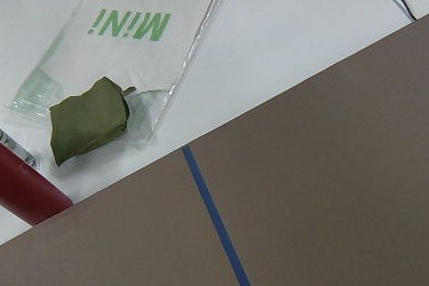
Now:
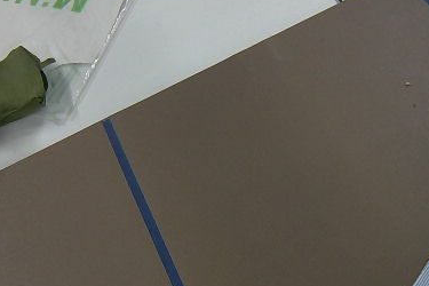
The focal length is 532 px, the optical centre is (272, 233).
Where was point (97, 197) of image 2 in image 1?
[178, 221]
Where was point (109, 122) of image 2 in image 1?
[188, 149]
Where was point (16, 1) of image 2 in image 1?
[99, 33]
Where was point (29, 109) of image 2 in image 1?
[112, 136]
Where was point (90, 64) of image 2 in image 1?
[168, 91]
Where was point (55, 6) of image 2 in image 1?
[135, 36]
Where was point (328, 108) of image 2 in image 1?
[403, 129]
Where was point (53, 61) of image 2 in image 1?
[133, 89]
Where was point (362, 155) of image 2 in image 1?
out of view
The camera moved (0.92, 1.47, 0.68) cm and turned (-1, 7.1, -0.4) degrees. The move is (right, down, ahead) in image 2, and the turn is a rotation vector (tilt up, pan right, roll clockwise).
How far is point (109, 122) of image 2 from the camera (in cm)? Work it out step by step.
In image 1: (188, 149)
Lens distortion: small
With the camera's turn undone = (188, 149) rotated by (1, -7.1, 0.4) degrees = (119, 136)
Disparity in y = 136 − 122 = 14 px
Pixels from centre = 136 − 233 = -97 px
Depth = (focal length × move down − pixels from centre × move ahead) ÷ disparity = (532 × 1.47 − (-97) × 0.68) ÷ 14 = (782.04 − (-65.96)) ÷ 14 = 848 ÷ 14 = 60.6 cm
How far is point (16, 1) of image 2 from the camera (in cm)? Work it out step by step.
In image 1: (99, 33)
Lens distortion: small
With the camera's turn undone = (99, 33) rotated by (1, -7.1, 0.4) degrees = (23, 10)
Disparity in y = 10 − 1 = 9 px, too small to triangulate
Depth by eye ≈ 87.8 cm
